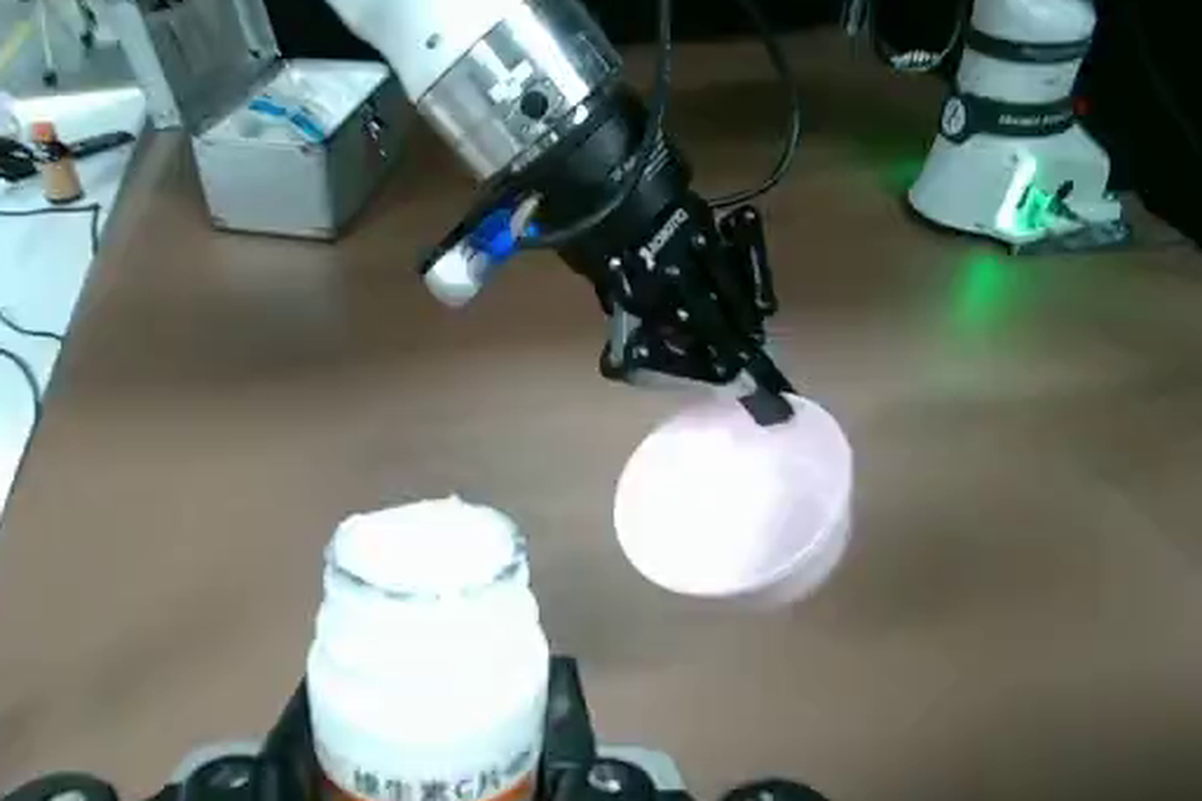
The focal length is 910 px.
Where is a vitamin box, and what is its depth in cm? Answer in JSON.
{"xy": [427, 713], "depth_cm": 11.1}
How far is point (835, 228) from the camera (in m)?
1.02
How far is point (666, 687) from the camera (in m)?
0.58
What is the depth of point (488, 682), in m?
0.11
